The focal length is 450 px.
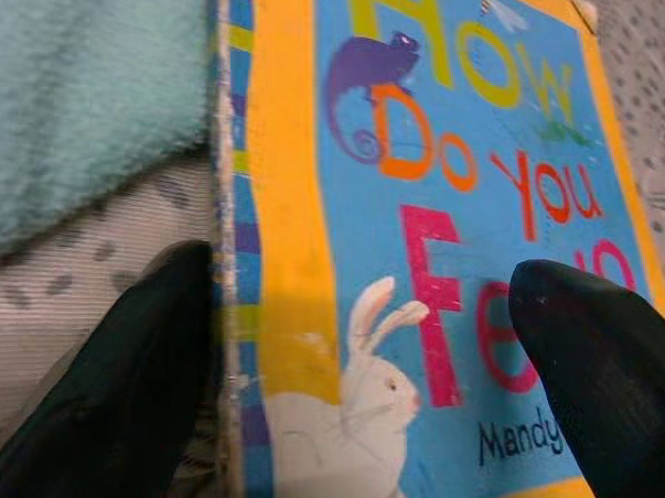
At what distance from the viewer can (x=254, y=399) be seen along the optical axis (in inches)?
2.80

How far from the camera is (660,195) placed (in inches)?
6.81

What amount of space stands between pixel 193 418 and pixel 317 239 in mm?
39

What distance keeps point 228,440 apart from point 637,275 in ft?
0.476

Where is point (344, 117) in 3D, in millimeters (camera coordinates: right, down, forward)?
(3, -29, 98)

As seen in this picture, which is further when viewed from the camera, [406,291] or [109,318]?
[406,291]

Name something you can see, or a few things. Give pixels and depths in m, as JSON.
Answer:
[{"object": "book", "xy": [425, 202], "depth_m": 0.105}]

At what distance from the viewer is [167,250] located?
0.300ft

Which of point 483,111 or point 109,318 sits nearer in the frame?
point 109,318

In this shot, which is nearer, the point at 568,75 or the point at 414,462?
the point at 414,462

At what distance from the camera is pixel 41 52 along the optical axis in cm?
7.6

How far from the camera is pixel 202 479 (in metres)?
0.081

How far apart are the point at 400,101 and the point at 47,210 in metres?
0.079

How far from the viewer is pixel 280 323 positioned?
77mm

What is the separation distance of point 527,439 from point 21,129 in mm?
119

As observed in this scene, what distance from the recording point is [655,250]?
16.0cm

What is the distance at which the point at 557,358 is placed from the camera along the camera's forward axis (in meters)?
0.081

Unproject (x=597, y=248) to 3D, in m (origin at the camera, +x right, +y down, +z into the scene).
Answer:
(0.084, 0.000, 0.140)
